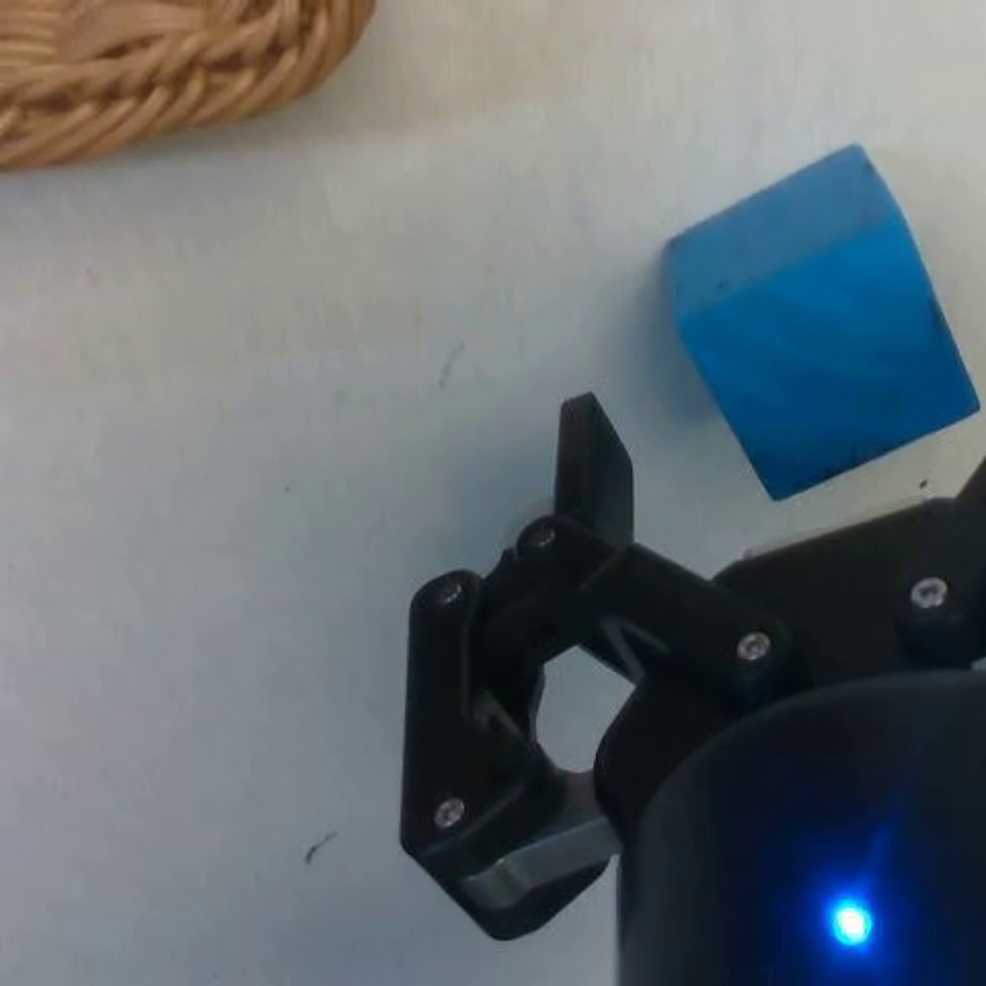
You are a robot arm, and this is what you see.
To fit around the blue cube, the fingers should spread 4.8 cm.
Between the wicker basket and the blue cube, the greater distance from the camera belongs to the blue cube.
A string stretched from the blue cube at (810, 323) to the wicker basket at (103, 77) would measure 13.3 cm.
